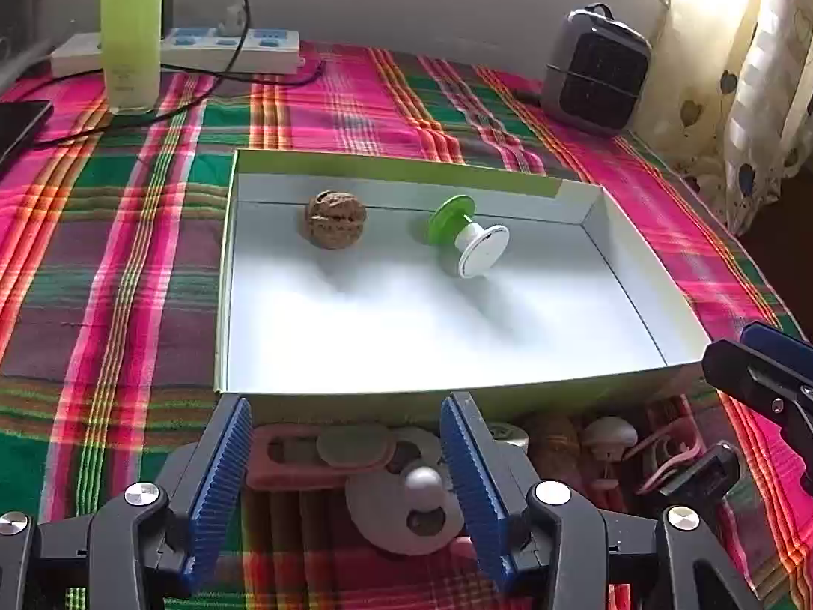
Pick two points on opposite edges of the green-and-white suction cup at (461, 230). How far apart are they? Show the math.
Real size ~ 4.1 cm
Edges: (439, 208), (494, 263)
Size in pixels = sqrt((494 - 439)**2 + (263 - 208)**2) = 78 px
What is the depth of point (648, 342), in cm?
22.7
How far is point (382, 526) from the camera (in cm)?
13.5
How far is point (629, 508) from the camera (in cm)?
15.7
